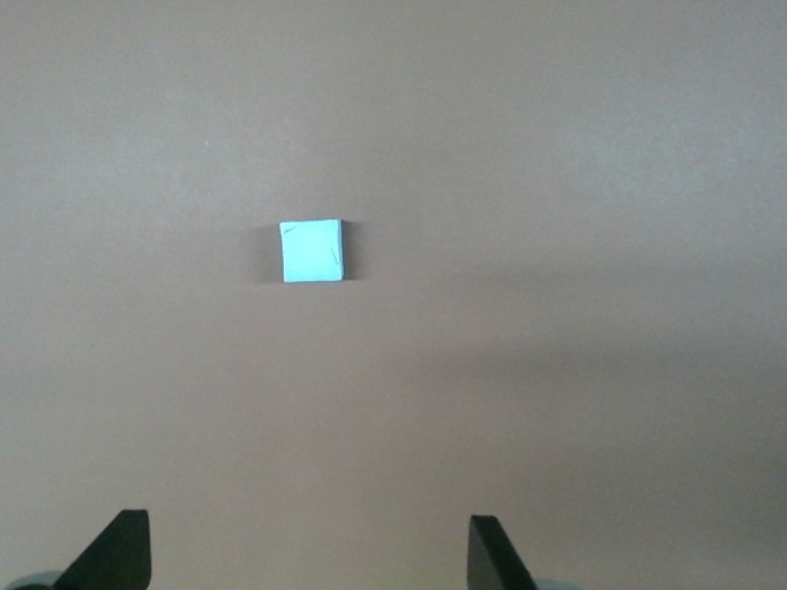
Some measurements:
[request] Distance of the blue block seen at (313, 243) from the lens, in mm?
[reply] ~548 millimetres.
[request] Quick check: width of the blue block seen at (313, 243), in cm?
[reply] ~6.0 centimetres.
